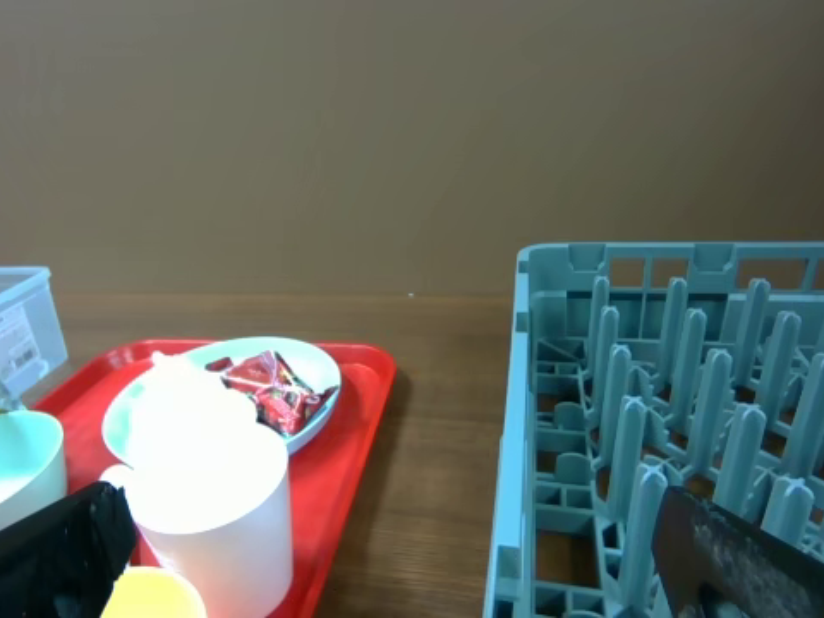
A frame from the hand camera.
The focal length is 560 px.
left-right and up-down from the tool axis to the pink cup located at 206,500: 3.2 inches to the left, 4.4 inches down
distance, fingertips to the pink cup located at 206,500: 7.2 inches
